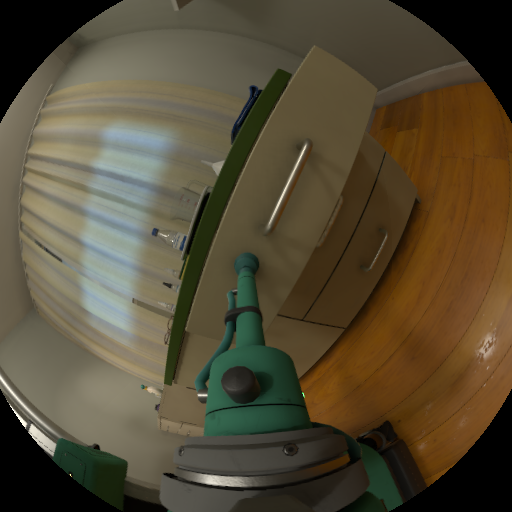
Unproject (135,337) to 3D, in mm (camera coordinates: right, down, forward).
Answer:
(-871, 589, 948)

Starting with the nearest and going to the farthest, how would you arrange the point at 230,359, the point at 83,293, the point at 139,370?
the point at 230,359, the point at 83,293, the point at 139,370

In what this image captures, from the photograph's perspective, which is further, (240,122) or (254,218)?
(240,122)

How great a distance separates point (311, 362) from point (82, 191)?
1.412m

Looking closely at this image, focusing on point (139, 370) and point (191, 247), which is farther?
point (139, 370)

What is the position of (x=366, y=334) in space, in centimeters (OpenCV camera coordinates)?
(36.8, 26.1, 45.6)

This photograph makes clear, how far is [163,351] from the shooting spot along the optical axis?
999 mm

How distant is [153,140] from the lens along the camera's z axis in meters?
0.560

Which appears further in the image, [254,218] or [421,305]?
[421,305]

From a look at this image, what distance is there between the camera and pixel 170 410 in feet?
2.287

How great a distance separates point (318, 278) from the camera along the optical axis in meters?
0.392

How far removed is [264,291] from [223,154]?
655 millimetres

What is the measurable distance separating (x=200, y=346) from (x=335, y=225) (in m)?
0.471

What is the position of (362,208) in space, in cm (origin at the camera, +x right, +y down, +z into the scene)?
(24.8, -11.1, 34.2)

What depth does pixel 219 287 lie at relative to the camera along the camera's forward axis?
22.5cm

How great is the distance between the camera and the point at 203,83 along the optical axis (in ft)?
1.748

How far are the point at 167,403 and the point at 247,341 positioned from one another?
125.5 centimetres

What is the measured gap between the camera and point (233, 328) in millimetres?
111

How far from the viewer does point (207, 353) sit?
0.444m

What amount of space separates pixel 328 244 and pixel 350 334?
39.1cm

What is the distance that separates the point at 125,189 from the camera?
63.4 centimetres

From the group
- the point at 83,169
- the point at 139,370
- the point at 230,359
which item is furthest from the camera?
the point at 139,370

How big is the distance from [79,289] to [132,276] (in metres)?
0.532
